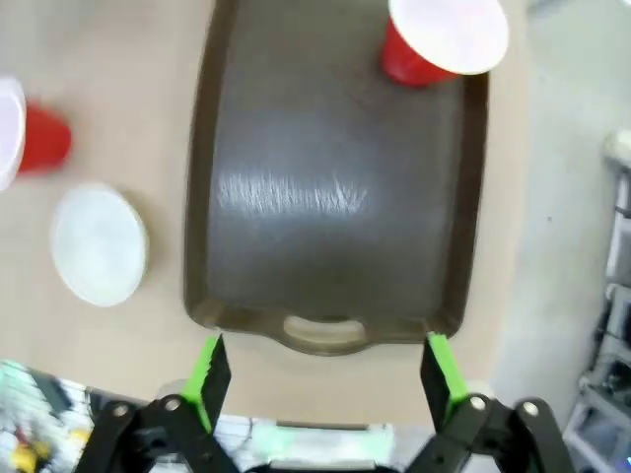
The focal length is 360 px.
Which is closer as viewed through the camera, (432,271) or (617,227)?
(432,271)

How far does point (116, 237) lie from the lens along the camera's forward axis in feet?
1.151

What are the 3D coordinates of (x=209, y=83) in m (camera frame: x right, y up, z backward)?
(-0.107, 0.156, -0.312)

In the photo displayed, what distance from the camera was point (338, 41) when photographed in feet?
1.062

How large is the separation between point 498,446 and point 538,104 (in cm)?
151.7

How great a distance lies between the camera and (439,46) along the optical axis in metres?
0.225

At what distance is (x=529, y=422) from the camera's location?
0.252 feet

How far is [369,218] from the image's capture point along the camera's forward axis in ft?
1.162

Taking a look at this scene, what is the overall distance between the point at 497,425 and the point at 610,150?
1736 mm

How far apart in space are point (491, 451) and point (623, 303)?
73.16 inches

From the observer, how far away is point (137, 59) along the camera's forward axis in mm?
319

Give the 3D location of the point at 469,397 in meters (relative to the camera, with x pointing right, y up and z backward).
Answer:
(0.043, -0.044, -0.091)

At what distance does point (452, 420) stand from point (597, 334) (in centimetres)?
189.0

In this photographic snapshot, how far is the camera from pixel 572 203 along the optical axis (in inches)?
49.31

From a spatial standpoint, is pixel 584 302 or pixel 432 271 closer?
pixel 432 271

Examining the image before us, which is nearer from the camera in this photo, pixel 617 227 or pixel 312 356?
pixel 312 356

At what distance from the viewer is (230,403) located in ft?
1.266

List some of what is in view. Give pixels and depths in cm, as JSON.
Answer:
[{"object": "cup", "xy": [439, 40], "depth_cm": 22.5}]
